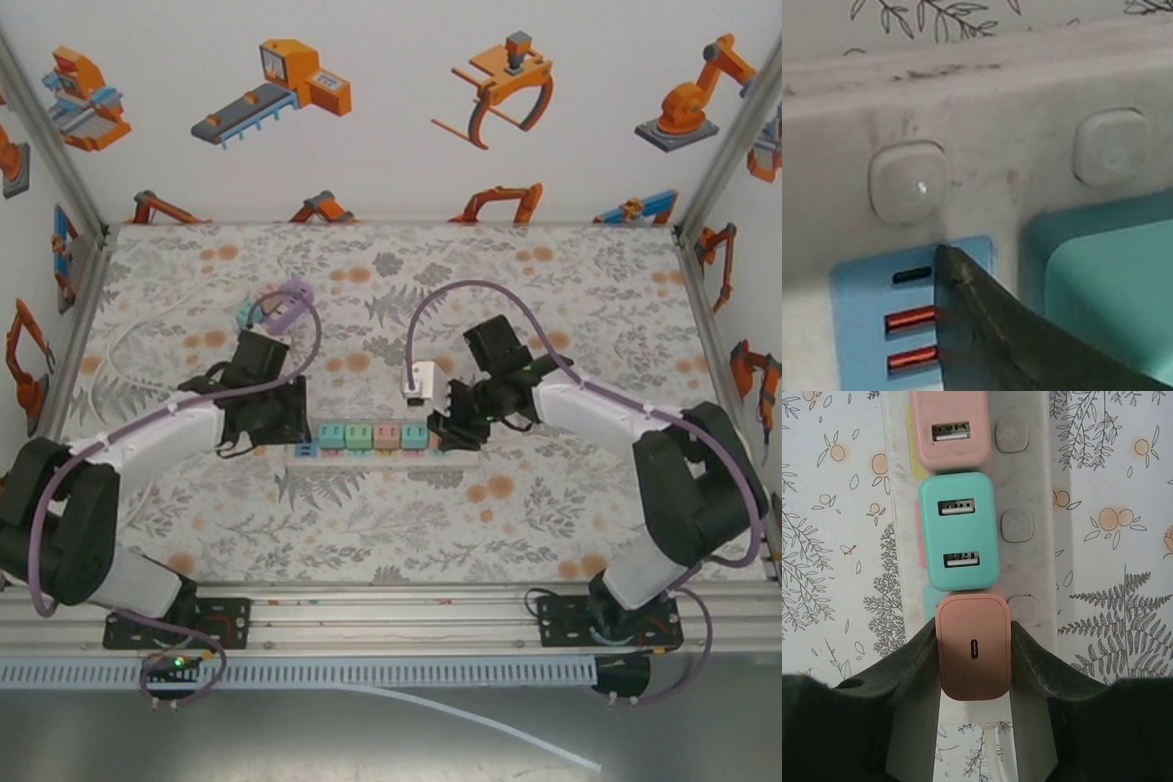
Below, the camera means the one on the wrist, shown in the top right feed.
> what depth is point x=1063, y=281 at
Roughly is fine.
approximately 15cm
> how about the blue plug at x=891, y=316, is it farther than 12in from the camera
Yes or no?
no
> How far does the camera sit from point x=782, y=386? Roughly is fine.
approximately 16cm
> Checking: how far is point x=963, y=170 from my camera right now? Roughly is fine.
approximately 15cm
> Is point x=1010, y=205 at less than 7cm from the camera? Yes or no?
no
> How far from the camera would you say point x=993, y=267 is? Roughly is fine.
approximately 16cm
